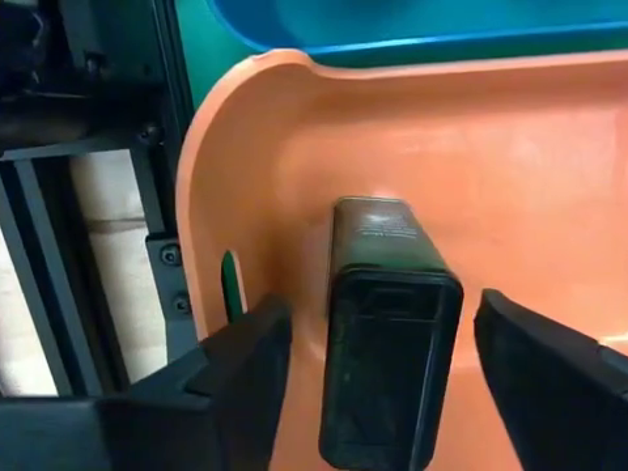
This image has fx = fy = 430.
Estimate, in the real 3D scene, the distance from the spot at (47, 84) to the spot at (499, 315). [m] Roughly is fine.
That's roughly 0.12 meters.
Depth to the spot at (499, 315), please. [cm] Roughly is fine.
I'd estimate 9 centimeters.
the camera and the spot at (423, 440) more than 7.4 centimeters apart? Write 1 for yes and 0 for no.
1
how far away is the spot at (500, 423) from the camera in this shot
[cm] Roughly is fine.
16 centimeters from the camera.
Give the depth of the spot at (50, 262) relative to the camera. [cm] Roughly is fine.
Around 16 centimeters.
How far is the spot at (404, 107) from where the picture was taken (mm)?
Somewhere near 156 millimeters.
